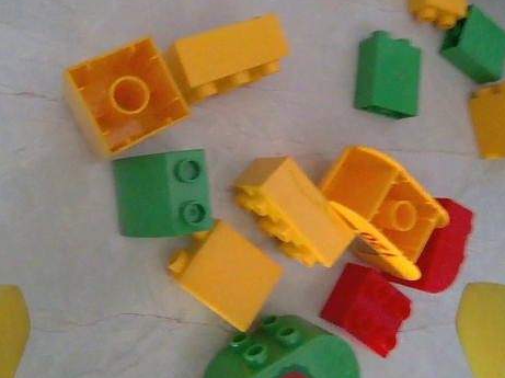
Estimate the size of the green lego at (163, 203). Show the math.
Real size ≈ 3.1 cm
Edge pixels: (157, 153), (167, 236)
Apparent size = √((167 - 157)² + (236 - 153)²) = 84 px
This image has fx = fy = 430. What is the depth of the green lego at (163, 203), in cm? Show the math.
Distance from the camera = focal length · real size / apparent size = 430 · 3.1 / 84 = 15.9 cm
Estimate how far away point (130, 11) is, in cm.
18.8
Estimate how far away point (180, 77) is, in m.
0.168
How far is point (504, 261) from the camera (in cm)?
26.9
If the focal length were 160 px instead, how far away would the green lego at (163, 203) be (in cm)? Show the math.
Distance from the camera = focal length · real size / apparent size = 160 · 3.1 / 84 = 5.9 cm
